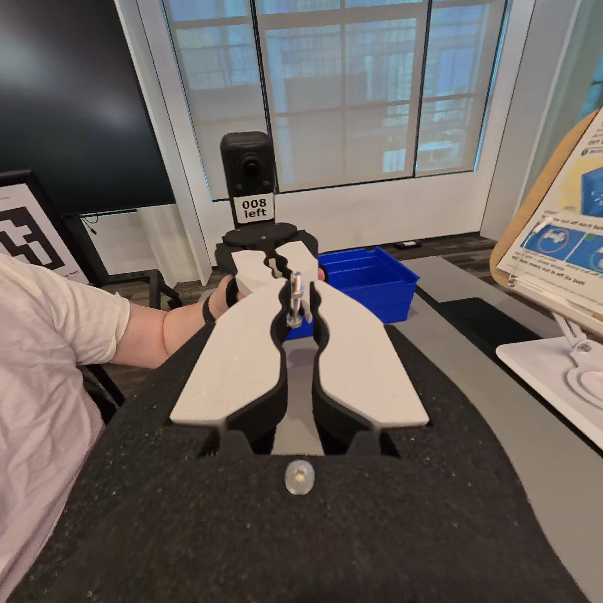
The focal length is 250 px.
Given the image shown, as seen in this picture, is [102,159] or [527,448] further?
[102,159]

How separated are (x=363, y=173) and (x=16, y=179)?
282.9 centimetres

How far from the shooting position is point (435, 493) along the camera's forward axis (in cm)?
4.7

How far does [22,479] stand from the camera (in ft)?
0.878

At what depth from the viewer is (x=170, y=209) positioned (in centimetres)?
247.2

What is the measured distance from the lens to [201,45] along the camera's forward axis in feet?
7.049

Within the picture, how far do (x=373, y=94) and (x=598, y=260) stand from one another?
296.6 centimetres

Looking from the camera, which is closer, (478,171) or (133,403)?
(133,403)

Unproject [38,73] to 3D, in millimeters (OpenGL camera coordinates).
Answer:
(-1183, 1028, -1138)

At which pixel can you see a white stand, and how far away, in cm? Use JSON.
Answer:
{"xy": [540, 362], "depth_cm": 39.3}

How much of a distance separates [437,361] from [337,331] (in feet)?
1.338

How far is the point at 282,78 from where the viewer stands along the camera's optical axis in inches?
91.39

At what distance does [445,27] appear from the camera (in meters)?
2.290

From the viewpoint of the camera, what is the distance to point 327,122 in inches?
99.30

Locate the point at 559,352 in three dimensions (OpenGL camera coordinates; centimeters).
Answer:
(41.7, -8.2, -40.8)

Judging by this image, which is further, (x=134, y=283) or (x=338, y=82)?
(x=134, y=283)

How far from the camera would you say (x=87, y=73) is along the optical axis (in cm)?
116.5

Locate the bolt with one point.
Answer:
[294, 303]

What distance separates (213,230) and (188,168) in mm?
614
